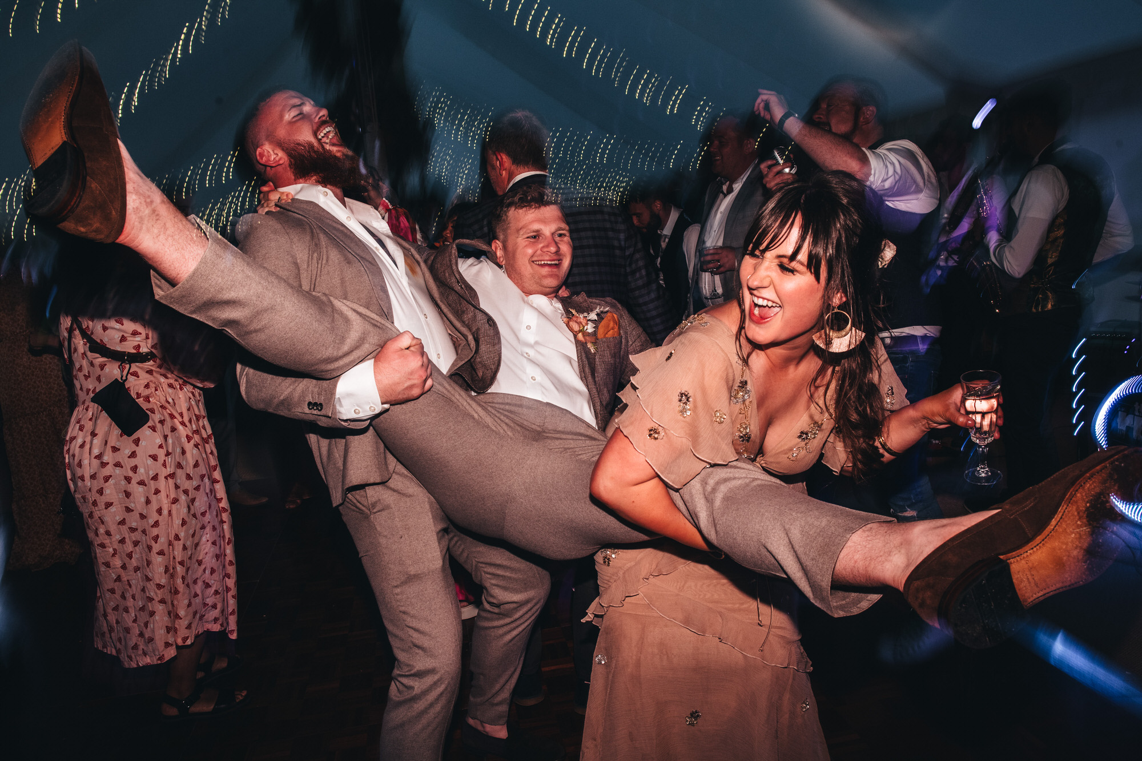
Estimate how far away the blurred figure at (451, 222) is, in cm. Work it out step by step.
Edge pixels: (465, 201), (438, 247)
Real size ~ 27.0 cm
Apparent size = sqrt((465 - 438)**2 + (247 - 201)**2) = 53 px
Focal length ~ 590 px
Distance from the camera = focal length * real size / apparent size = 590 * 27.0 / 53 = 300.6 cm
